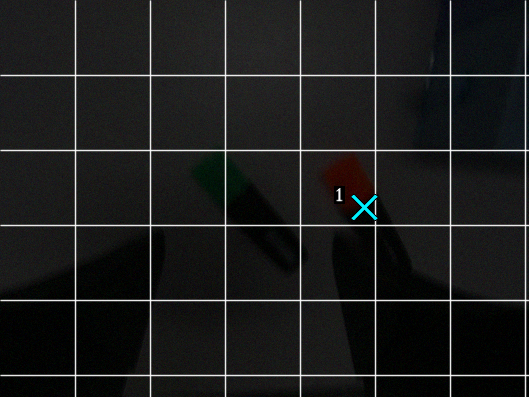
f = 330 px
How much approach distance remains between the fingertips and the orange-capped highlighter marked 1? 62 mm
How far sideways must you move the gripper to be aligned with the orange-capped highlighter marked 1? 80 mm right
